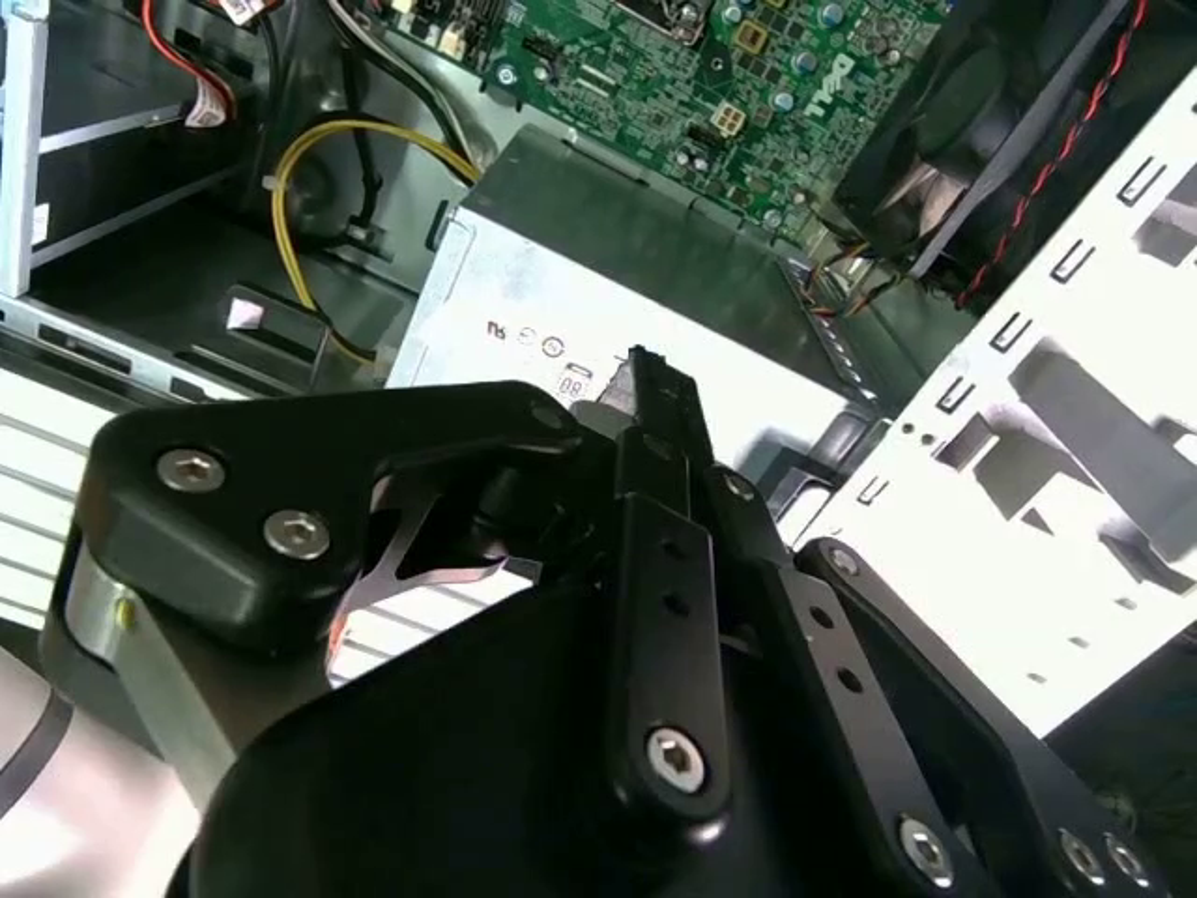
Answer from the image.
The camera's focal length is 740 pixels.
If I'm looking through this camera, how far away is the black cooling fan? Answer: 0.199m
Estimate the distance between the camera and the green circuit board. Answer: 0.309m
